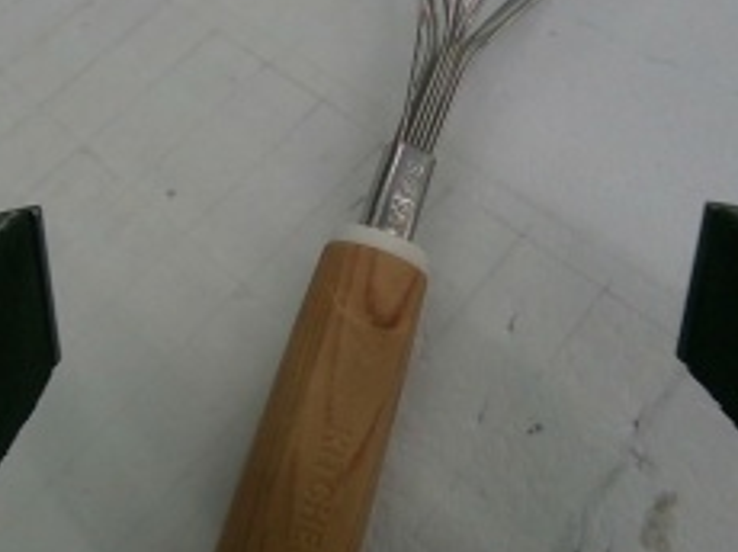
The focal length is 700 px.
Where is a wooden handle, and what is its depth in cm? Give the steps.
Position in the image: (293, 531)
Opposite edges: (265, 410), (384, 449)
Size in pixels = √((384 - 265)² + (449 - 410)²) = 125 px
Physical size ≈ 2.1 cm
Distance from the camera = focal length · physical size / size in pixels = 700 · 2.1 / 125 = 11.8 cm
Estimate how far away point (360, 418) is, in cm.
11.6
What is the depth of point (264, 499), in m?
0.112
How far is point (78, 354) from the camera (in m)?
0.150
